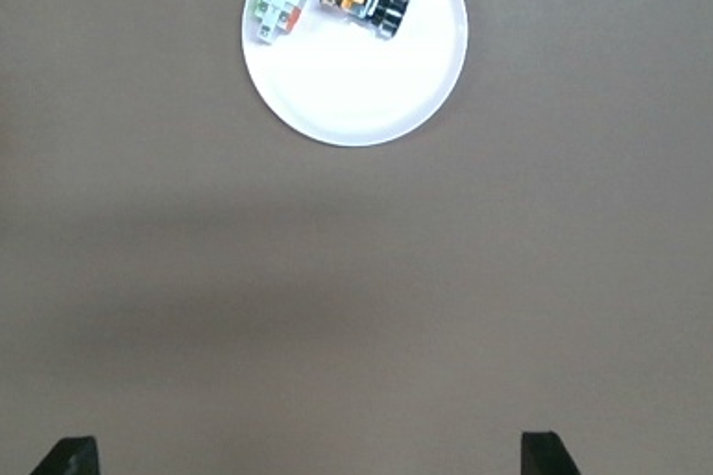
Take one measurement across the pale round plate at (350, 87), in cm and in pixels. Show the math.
True span: about 18.3 cm
Edge pixels: (242, 31), (466, 31)
Apparent span = 466 - 242 = 224 px
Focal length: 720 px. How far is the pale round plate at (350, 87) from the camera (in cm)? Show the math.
Depth = focal length * true span / apparent span = 720 * 18.3 / 224 = 58.8 cm
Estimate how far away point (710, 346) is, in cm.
62.8
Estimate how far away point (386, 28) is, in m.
0.57
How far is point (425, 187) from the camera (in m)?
0.61
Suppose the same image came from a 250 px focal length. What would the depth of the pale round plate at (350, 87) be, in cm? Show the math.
Depth = focal length * true span / apparent span = 250 * 18.3 / 224 = 20.4 cm
